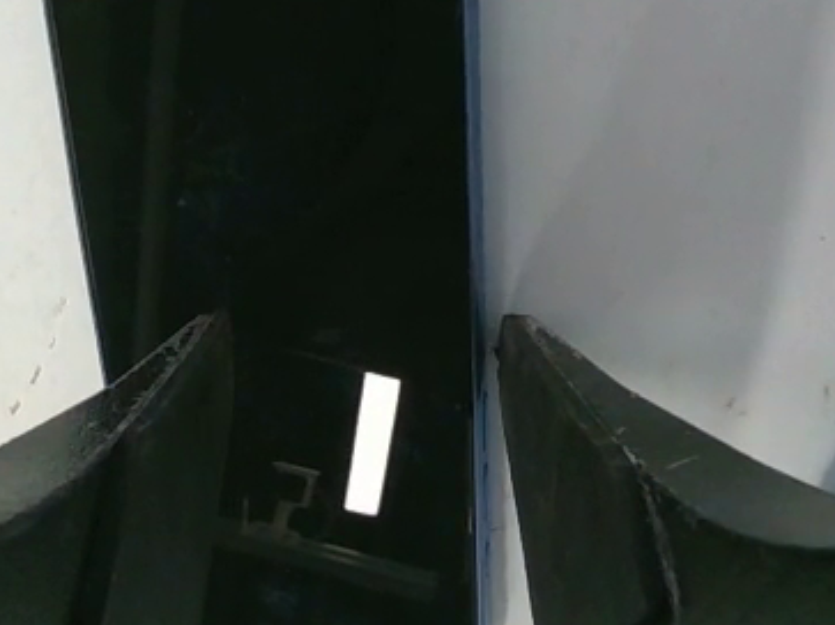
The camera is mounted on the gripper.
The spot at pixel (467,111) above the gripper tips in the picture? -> yes
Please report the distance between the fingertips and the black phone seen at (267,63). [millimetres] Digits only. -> 46
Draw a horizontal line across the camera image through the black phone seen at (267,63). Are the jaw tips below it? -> yes
